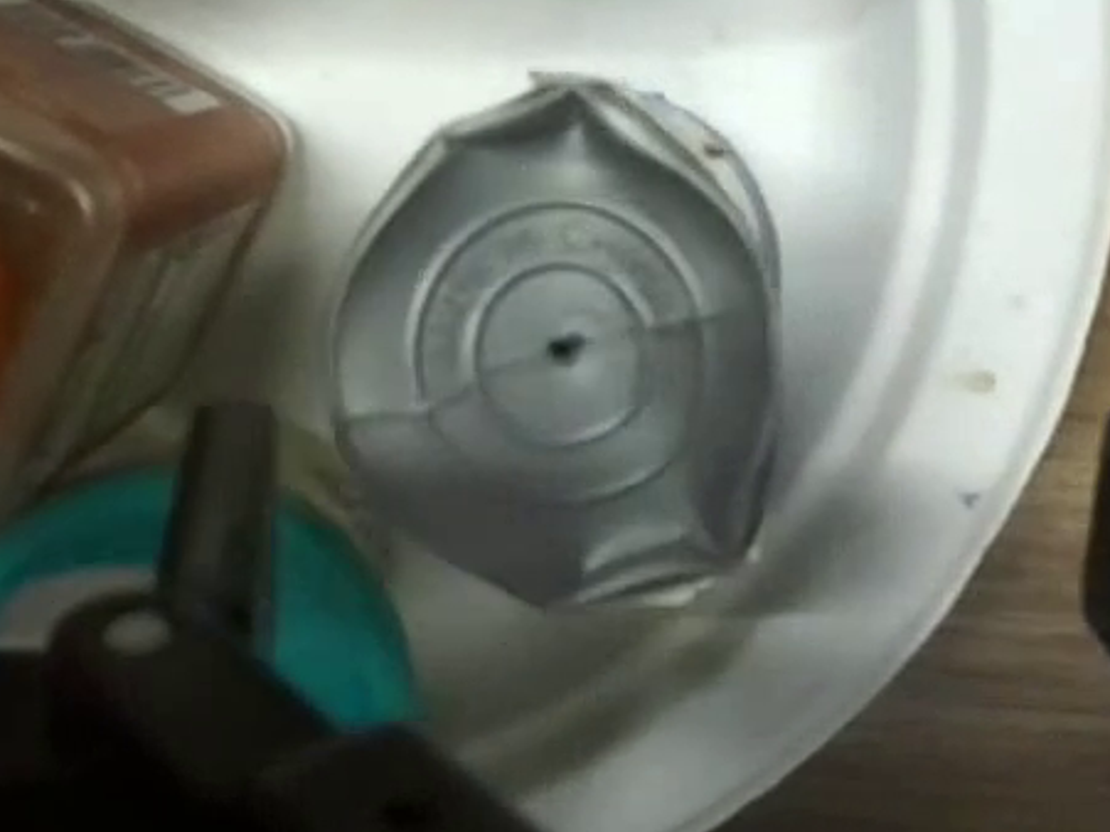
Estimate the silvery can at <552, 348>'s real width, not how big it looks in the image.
3.9 cm

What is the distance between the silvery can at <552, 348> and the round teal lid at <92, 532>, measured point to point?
5.5 cm

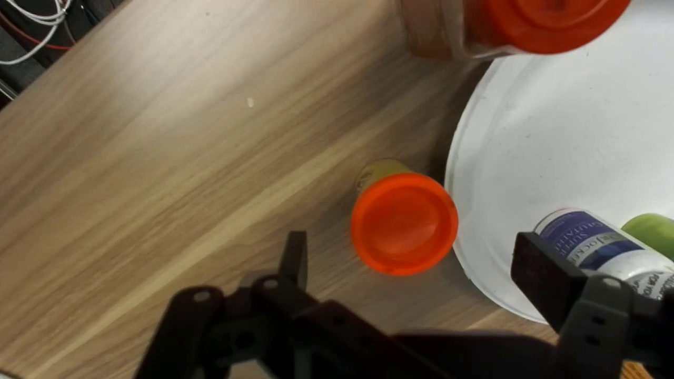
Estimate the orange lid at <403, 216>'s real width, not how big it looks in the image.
5.0 cm

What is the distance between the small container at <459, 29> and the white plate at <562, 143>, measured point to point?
14.0 cm

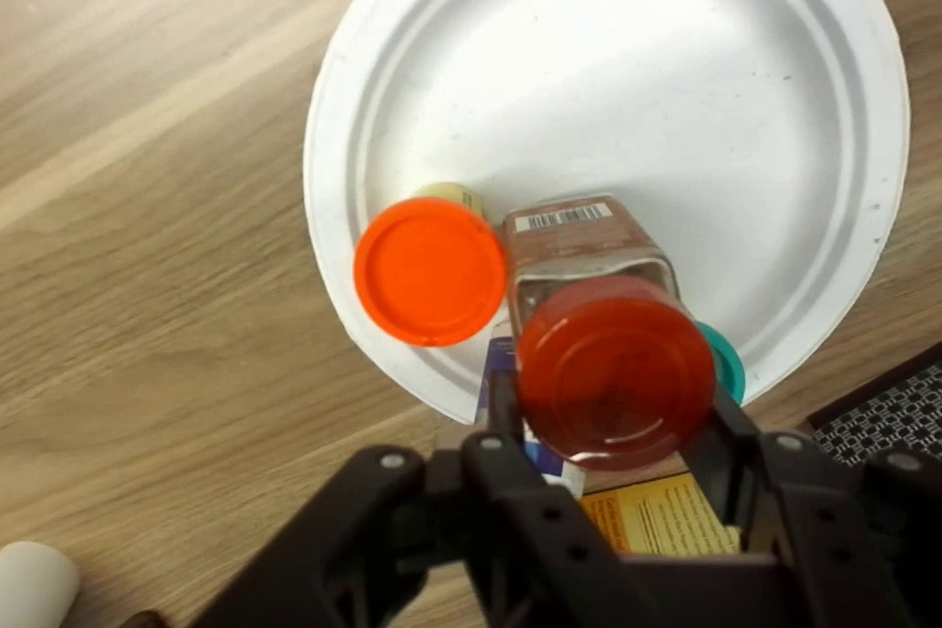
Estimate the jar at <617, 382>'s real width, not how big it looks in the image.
4.0 cm

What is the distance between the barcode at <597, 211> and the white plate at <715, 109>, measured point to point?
6.9 cm

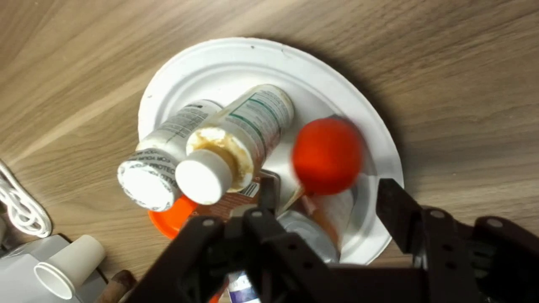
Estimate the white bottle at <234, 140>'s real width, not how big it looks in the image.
3.8 cm

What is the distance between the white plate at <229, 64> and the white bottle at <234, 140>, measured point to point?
6.9 cm

